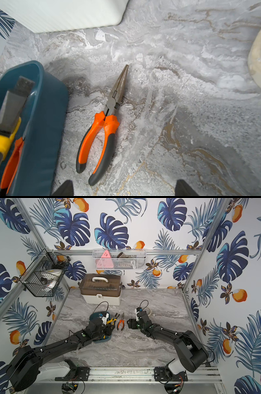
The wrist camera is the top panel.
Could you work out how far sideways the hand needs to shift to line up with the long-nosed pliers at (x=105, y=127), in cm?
2.8 to the left

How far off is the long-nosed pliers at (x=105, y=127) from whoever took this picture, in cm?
18.6

